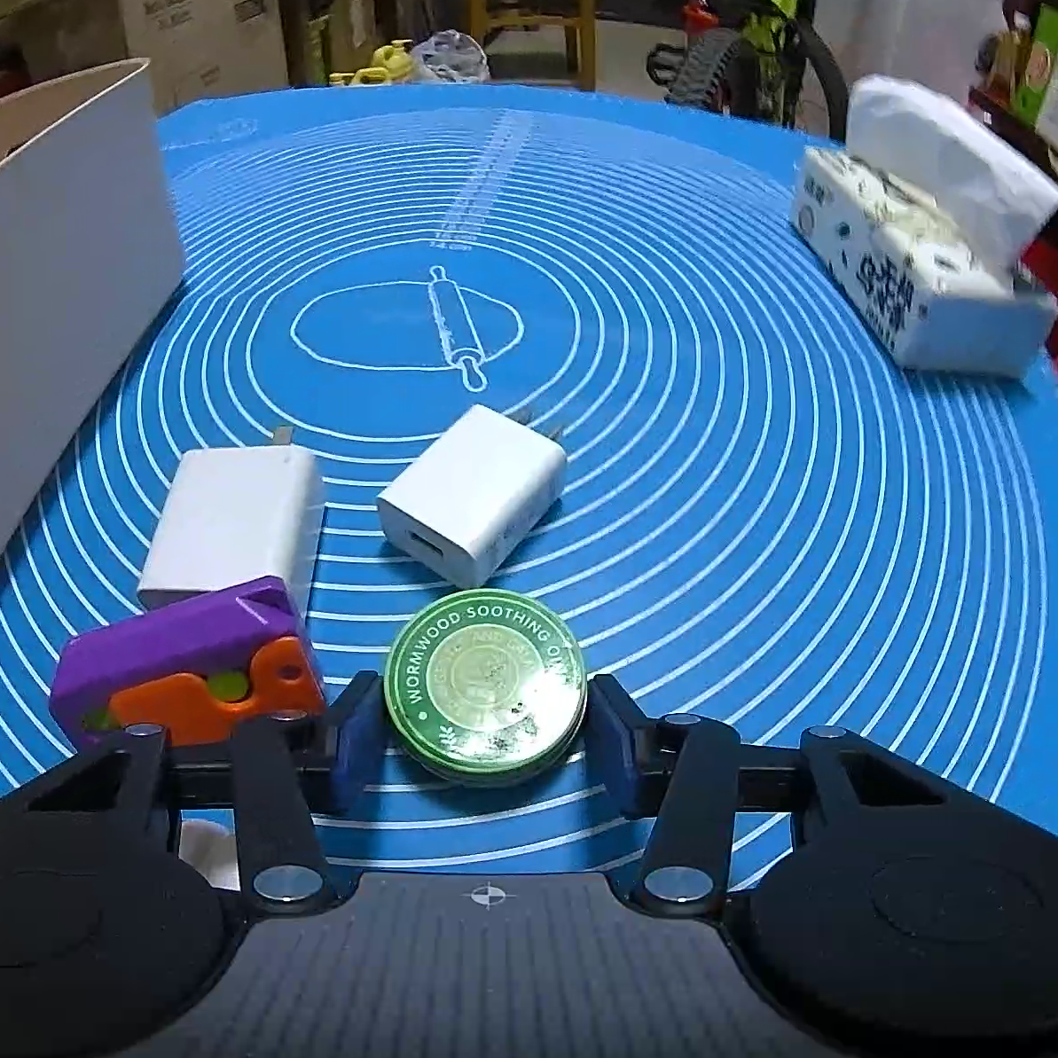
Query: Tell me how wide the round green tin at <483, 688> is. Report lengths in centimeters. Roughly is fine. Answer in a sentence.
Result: Measured across, the round green tin at <483, 688> comes to 4 cm.
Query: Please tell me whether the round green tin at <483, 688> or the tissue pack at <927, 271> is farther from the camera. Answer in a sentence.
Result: For the round green tin at <483, 688> versus the tissue pack at <927, 271>, the deeper object is the tissue pack.
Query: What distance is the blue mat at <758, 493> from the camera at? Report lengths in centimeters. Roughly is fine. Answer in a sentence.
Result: The estimated depth of the blue mat at <758, 493> from the camera is 20 cm.
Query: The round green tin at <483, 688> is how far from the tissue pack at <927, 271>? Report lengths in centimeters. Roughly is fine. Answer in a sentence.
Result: The distance of the tissue pack at <927, 271> from the round green tin at <483, 688> is about 24 cm.
